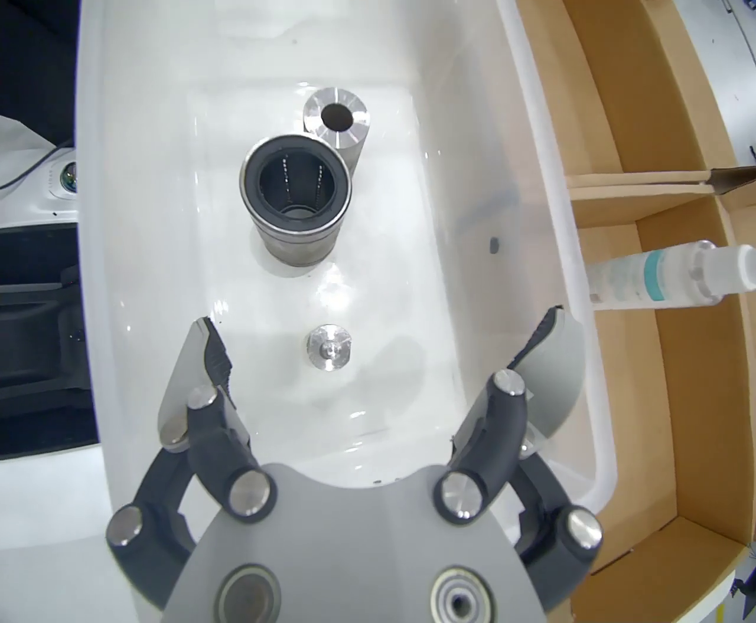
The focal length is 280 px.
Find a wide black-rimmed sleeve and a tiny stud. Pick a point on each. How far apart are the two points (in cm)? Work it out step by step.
Wide black-rimmed sleeve: at (296, 199), depth: about 18.0 cm
Tiny stud: at (329, 346), depth: about 19.3 cm
Offset in the image plane: about 9.8 cm
Depth offset = 19.3 - 18.0 = 1.3 cm
Straight-line distance = sqrt(offset in the image plane^2 + depth offset^2) = sqrt(9.8^2 + 1.3^2) = 9.9 cm
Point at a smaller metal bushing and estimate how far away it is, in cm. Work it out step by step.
Position in the image: (336, 127)
Edges: (312, 94), (362, 144)
Span in pixels = sqrt((362 - 312)^2 + (144 - 94)^2) = 71 px
Real span: about 4.0 cm
Distance = focal length * real span / span in pixels = 280 * 4.0 / 71 = 15.8 cm
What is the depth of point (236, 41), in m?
0.165
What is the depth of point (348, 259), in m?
0.203
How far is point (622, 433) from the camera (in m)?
0.234
